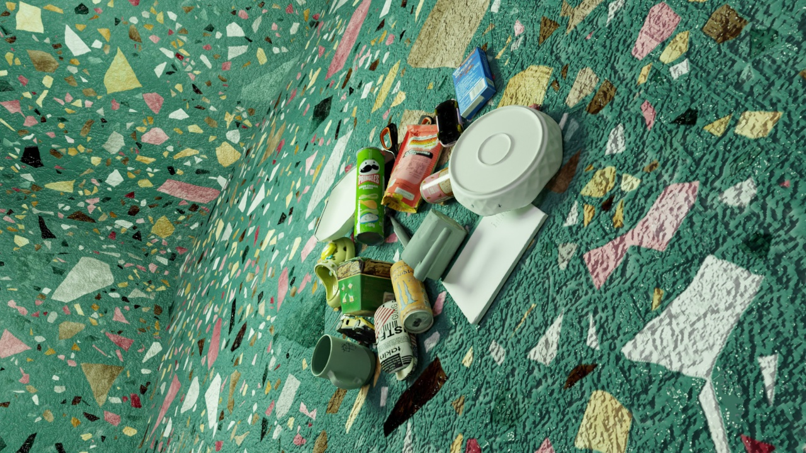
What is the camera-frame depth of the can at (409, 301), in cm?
106.8
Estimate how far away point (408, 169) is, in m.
1.216
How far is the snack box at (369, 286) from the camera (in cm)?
117.4
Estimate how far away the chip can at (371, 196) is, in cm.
135.0
